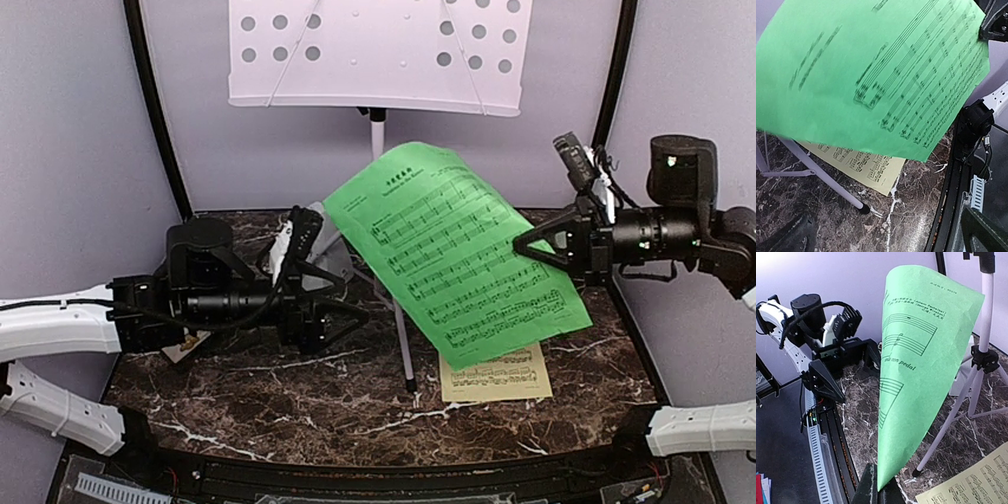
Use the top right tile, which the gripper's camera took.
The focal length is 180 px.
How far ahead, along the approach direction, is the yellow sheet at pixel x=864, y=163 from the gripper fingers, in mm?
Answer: ~289 millimetres
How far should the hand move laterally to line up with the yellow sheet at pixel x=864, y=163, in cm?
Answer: 5.5 centimetres to the left
